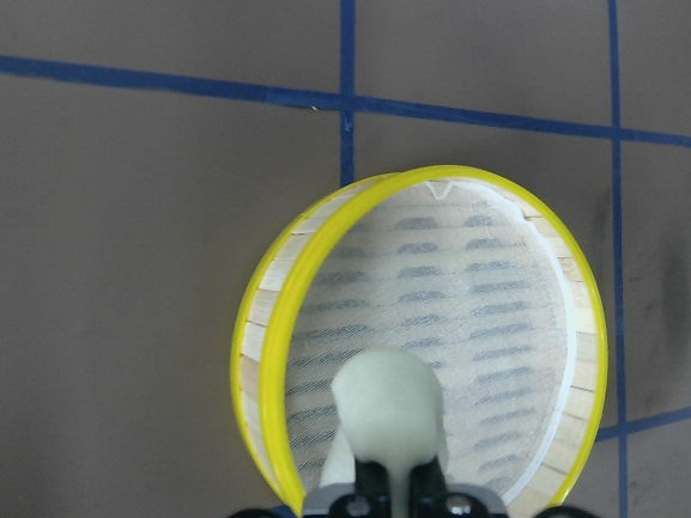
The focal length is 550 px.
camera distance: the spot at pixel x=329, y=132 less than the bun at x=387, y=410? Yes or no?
No.
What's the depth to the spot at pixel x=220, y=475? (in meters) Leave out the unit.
0.300
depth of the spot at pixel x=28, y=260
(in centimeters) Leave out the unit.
26.1
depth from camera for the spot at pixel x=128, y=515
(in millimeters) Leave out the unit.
279
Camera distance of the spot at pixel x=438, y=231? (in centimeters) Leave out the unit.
32.5
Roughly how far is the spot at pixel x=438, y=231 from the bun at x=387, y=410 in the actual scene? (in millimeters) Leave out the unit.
188
